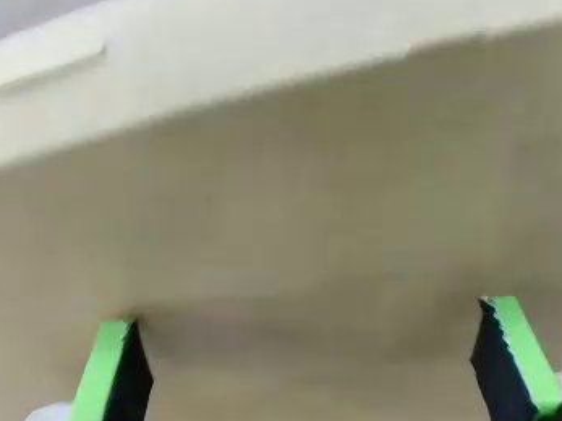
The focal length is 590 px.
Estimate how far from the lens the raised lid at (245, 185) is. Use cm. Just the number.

9.7

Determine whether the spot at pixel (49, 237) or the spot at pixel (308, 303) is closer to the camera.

spot at pixel (49, 237)

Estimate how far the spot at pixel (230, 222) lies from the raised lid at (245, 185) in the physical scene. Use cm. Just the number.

0.9

